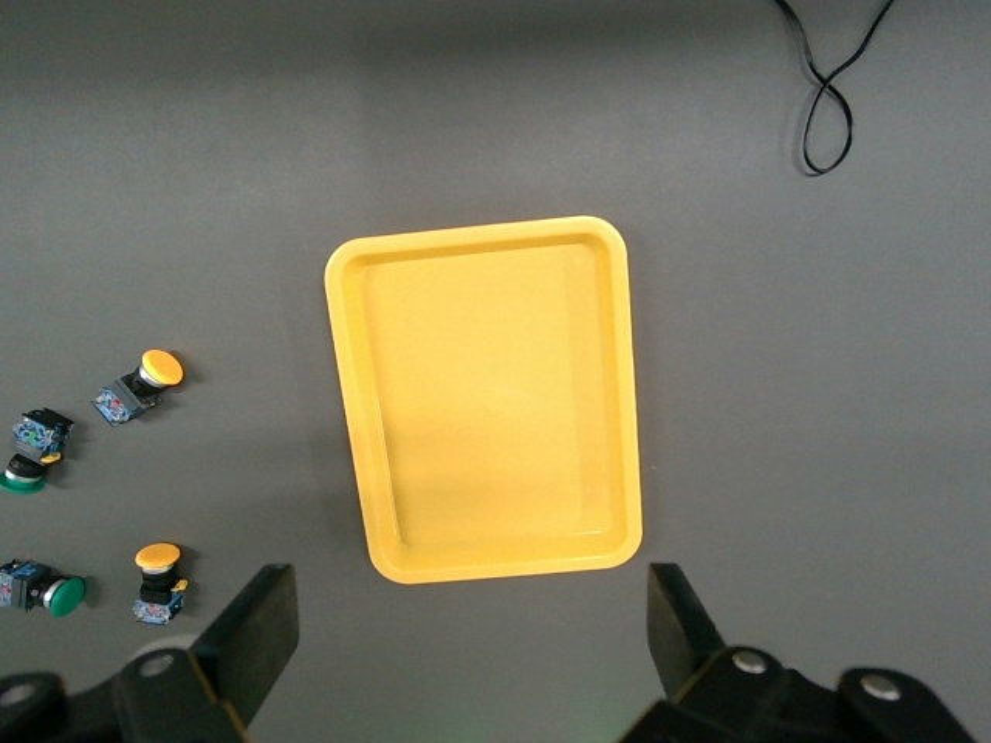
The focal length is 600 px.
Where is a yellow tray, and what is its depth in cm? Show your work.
Pixel: (488, 393)
Opposite edges: (472, 227), (503, 576)
Span in pixels = sqrt((503 - 472)^2 + (576 - 227)^2) = 350 px
Actual span: about 33.2 cm
Distance = focal length * actual span / span in pixels = 600 * 33.2 / 350 = 56.9 cm
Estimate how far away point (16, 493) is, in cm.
61.3
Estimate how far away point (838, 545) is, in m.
0.60
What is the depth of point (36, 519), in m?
0.62
